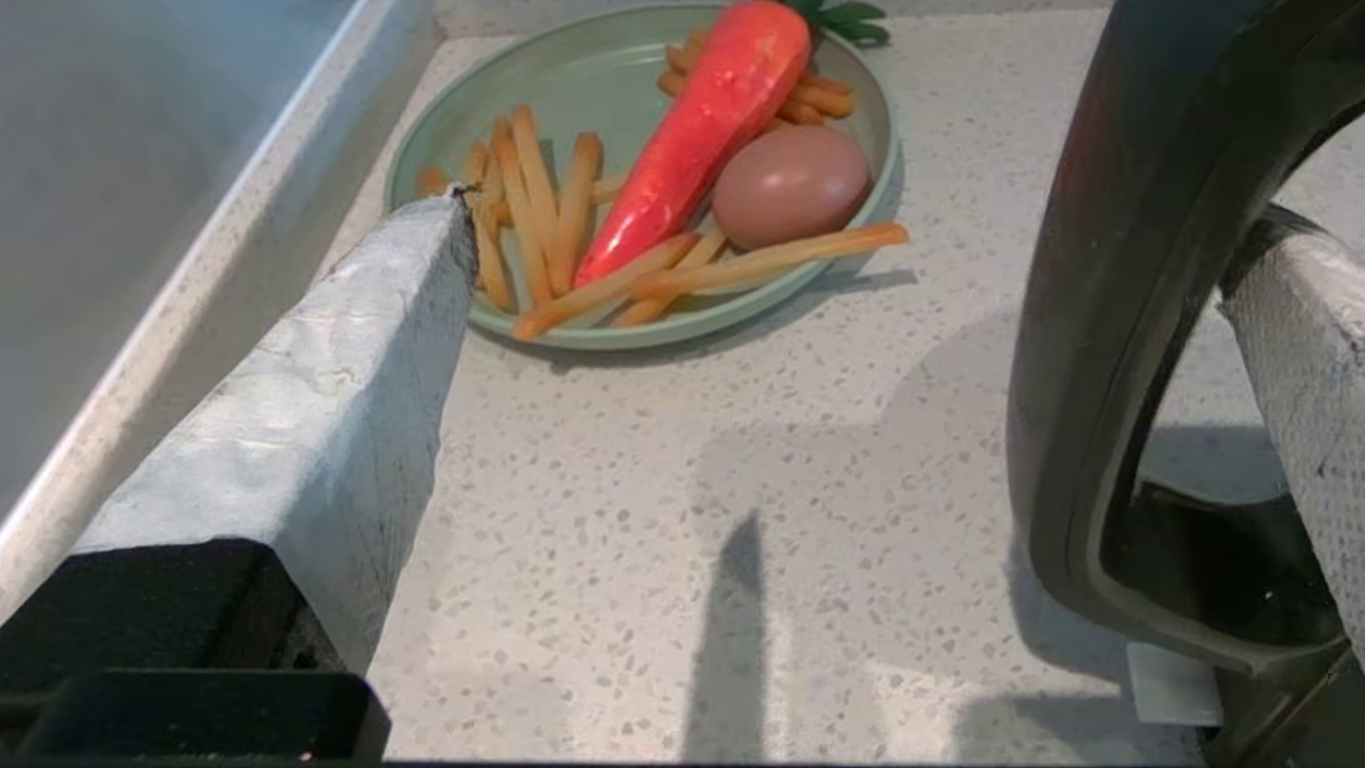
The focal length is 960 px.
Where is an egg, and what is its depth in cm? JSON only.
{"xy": [795, 178], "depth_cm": 33.6}
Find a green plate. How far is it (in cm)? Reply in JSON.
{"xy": [577, 70], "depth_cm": 44.1}
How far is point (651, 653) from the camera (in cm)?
26.3
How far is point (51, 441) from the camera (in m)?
0.274
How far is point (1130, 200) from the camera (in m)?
0.116
